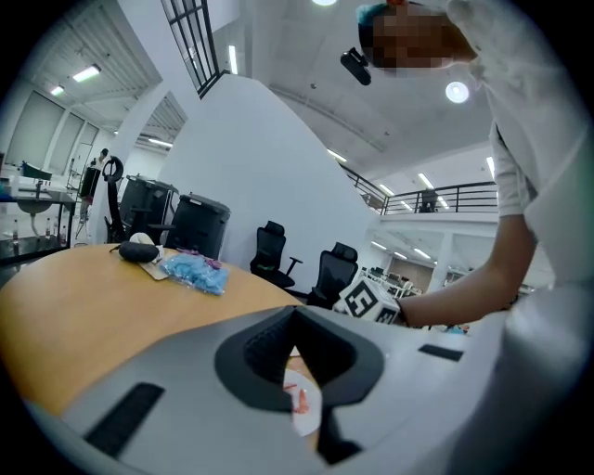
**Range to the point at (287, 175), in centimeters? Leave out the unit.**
218.1

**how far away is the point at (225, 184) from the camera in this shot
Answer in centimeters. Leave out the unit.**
189.1

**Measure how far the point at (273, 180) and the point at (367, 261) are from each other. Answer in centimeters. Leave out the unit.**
524.1

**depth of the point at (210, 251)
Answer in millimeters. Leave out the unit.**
1419

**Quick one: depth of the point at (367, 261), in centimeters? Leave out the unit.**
560.8

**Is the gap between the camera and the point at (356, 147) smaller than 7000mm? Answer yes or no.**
Yes

